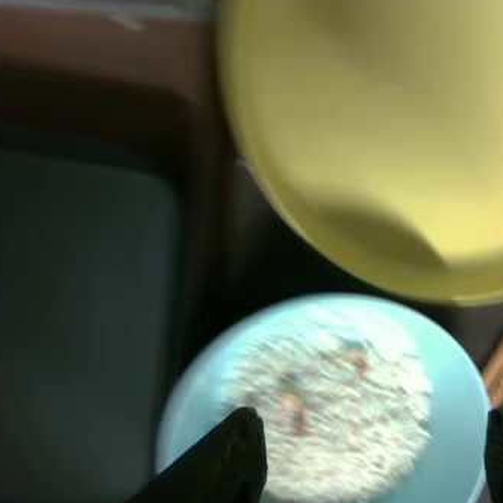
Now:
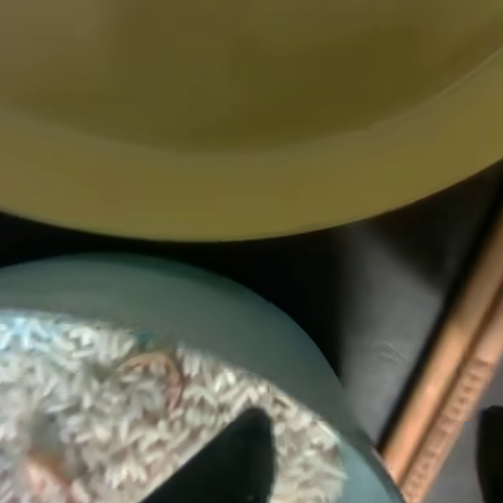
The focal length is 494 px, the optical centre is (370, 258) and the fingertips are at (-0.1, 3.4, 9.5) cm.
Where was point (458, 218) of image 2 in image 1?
[498, 317]
